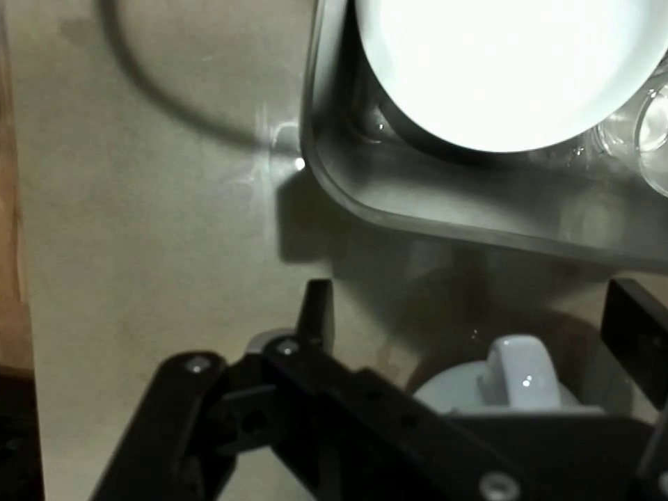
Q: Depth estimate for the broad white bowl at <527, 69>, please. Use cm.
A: 26.0
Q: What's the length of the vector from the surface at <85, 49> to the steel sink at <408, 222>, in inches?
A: 4.7
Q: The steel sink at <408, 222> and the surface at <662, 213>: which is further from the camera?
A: surface at <662, 213>
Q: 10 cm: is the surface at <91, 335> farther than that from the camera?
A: Yes
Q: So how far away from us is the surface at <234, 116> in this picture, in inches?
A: 6.7
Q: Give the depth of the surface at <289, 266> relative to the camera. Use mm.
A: 189
